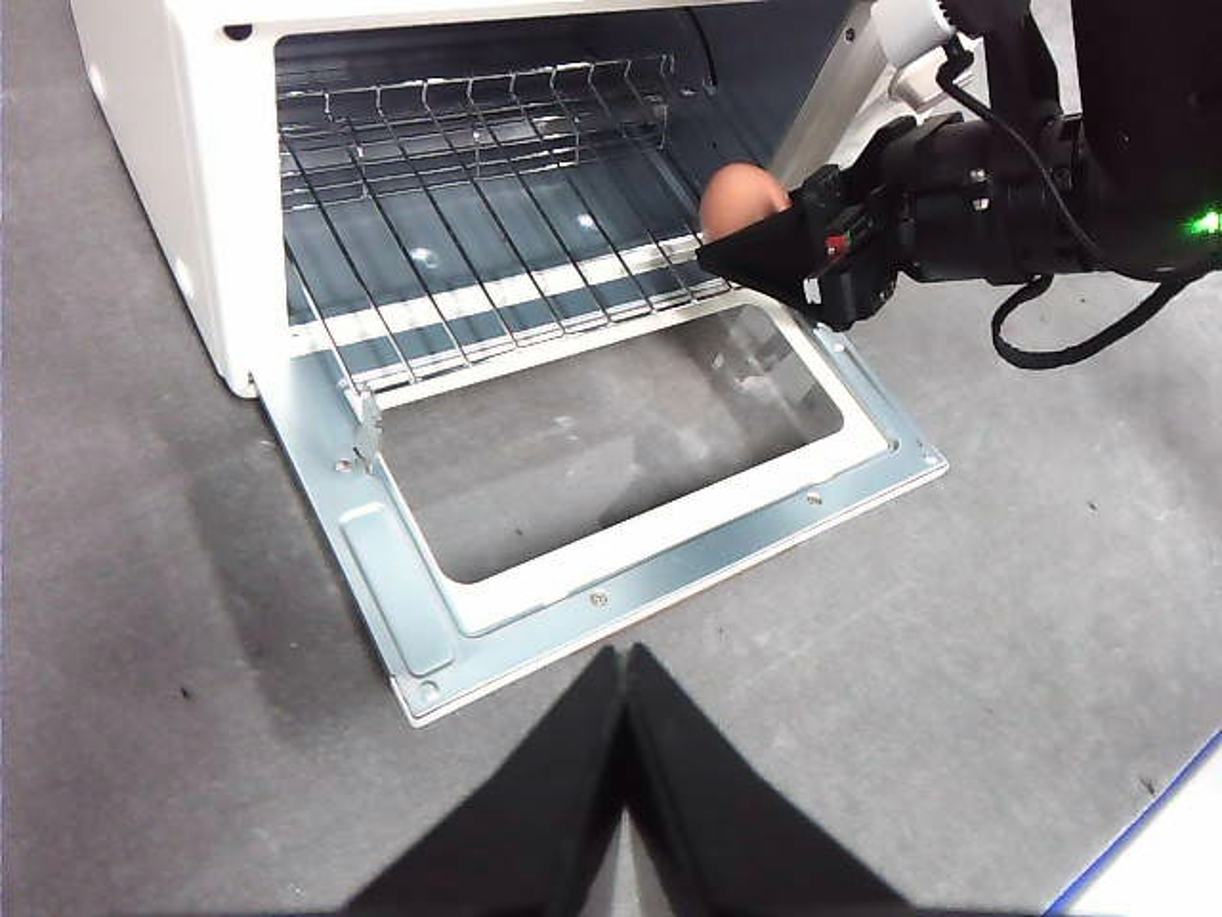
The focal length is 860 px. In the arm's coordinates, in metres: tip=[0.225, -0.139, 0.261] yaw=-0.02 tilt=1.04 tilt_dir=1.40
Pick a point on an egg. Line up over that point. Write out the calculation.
Egg: at (743, 197)
Going straight down, the gripper lands: below the picture
Error right in the picture ≈ 0.090 m
Error up in the picture ≈ 0.307 m
Picture right, in the arm's axes = (cos(yaw), sin(yaw)) = (cos(-0.02), sin(-0.02)) = (1.000, -0.020)
Picture up, in the arm's axes = (-sin(yaw), cos(yaw)) = (0.020, 1.000)
Move = error right * picture right + error up * picture up = 0.090 * (1.000, -0.020) + 0.307 * (0.020, 1.000) = (0.096, 0.305) m
New position = tip + move = (0.225, -0.139) + (0.096, 0.305) = (0.321, 0.166) m
Distance to move = sqrt(0.096^2 + 0.305^2) = 0.320 m
Lined up before moving (within 0.02 m)? 0.320 >= 0.02, so no
